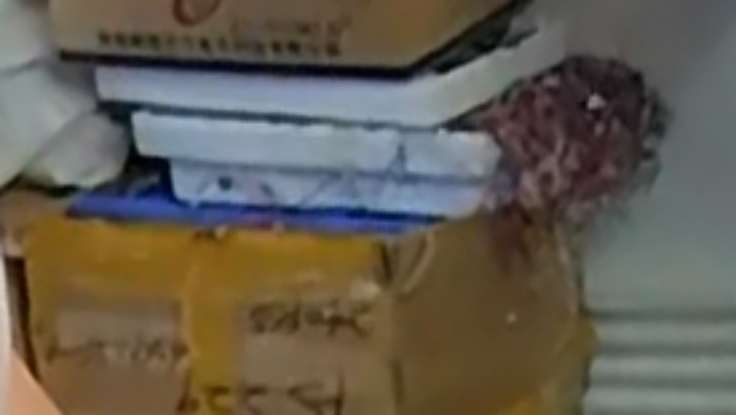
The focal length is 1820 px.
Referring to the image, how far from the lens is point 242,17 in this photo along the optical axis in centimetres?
156.1

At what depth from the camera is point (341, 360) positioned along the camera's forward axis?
1467 millimetres

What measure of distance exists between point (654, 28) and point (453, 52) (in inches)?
7.41

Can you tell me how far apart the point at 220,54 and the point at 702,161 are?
44.7cm

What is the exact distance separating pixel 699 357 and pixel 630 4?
348 millimetres

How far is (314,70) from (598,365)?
0.431 meters

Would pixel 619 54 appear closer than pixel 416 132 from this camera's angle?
No

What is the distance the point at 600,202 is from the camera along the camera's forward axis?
1627mm

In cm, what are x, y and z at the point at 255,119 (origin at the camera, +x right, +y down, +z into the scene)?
(-9.8, -7.8, 161.6)

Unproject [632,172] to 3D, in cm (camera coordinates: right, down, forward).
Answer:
(24.6, -3.2, 167.8)

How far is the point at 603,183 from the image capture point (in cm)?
162.2

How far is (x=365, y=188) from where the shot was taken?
1544 millimetres

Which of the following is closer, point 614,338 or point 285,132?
point 285,132

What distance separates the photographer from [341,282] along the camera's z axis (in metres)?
1.445

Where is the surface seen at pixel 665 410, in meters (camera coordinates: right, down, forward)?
(0.291, 0.200, 1.773)

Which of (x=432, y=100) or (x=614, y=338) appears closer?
(x=432, y=100)

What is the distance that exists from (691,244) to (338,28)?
16.32 inches

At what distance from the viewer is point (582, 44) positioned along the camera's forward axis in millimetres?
1732

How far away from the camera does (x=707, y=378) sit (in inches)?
68.37

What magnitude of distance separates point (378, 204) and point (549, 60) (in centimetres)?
23.1

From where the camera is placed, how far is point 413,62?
156.5cm
